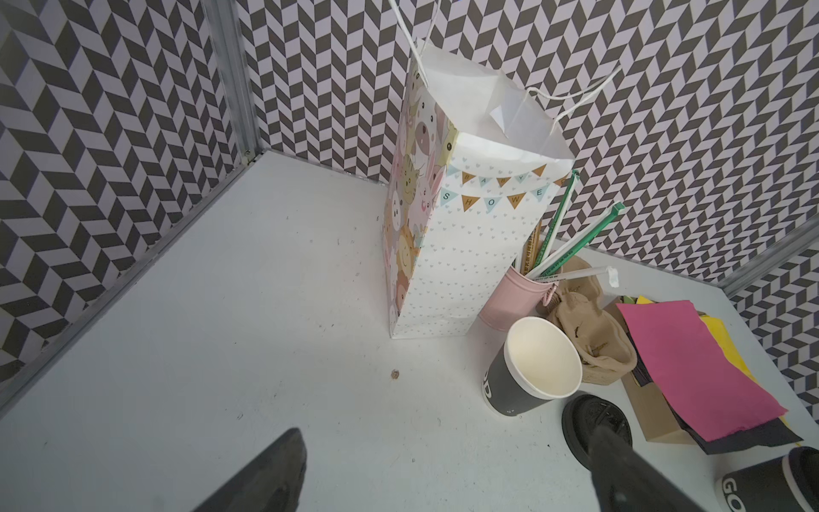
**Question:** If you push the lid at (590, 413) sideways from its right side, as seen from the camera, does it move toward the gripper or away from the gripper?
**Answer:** toward the gripper

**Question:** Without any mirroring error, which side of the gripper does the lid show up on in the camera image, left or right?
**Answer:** right

